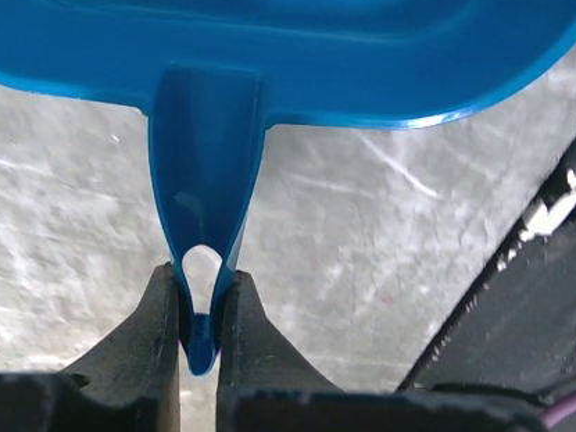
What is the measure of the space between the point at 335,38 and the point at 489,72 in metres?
0.030

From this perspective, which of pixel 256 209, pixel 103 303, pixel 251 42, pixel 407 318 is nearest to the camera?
pixel 251 42

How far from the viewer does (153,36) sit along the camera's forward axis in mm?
100

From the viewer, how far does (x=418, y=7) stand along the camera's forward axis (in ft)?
0.355

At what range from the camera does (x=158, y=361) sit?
0.269 ft

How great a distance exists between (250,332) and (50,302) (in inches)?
5.27

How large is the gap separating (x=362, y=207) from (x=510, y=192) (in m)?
0.046

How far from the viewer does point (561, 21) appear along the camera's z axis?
89 mm

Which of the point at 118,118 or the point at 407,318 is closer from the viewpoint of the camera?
the point at 118,118

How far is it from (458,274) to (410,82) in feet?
0.412

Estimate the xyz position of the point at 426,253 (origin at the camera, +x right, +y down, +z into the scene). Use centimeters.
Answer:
(4.9, 1.3, 19.8)

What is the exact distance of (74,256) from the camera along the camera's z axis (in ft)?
0.600

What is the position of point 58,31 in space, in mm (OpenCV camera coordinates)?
(-43, -34, 97)

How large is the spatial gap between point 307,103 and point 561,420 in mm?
274

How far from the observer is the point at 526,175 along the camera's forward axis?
0.174 metres

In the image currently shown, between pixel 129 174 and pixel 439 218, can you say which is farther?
pixel 439 218

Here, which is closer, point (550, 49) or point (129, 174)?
point (550, 49)

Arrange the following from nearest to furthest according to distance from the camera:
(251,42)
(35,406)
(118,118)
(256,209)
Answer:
(35,406), (251,42), (118,118), (256,209)

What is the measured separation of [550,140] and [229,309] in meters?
0.110

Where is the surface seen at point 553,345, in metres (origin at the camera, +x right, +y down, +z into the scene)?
(0.114, 0.056, 0.246)

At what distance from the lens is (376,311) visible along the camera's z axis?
22.2cm

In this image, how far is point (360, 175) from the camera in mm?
168

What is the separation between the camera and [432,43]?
0.105m
